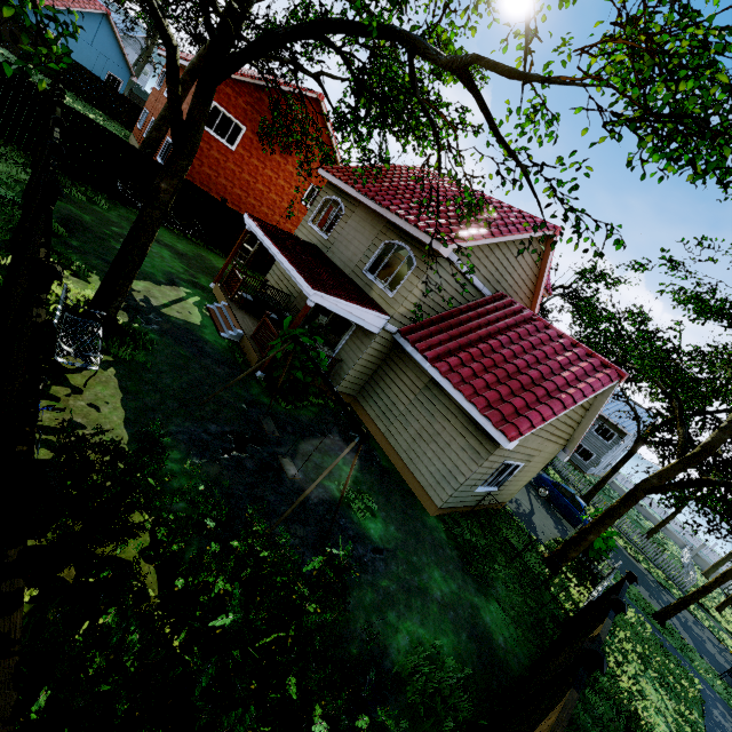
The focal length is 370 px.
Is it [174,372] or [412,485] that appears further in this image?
[412,485]

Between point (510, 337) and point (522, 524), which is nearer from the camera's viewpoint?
point (510, 337)

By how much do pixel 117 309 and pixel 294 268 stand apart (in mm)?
4573

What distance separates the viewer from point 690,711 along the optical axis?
36.4ft

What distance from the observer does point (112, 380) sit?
23.1 feet

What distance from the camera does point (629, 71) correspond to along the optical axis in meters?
9.59

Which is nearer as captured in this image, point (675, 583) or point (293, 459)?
point (293, 459)

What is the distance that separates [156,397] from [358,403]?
24.1 ft

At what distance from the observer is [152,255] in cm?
1326

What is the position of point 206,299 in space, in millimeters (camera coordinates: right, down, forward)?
(-5739, -2407, 13164)

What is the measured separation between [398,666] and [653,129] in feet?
26.7

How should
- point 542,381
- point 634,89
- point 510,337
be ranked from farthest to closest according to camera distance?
point 510,337
point 542,381
point 634,89

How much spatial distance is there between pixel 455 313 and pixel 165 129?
52.1 feet

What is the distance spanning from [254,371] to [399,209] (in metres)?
7.44

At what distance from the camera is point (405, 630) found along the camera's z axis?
6516 mm

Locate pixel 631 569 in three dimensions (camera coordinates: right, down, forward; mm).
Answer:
(15598, 11908, 21469)

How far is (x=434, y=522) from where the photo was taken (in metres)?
10.5

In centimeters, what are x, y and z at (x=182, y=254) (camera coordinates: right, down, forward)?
(-771, -468, 1537)

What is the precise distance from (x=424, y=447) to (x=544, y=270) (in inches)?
353

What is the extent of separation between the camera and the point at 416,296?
12125 millimetres

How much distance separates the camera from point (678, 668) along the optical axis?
13.4 metres

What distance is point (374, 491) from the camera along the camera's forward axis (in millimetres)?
9867

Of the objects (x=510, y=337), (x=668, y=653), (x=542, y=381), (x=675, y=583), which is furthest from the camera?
(x=675, y=583)
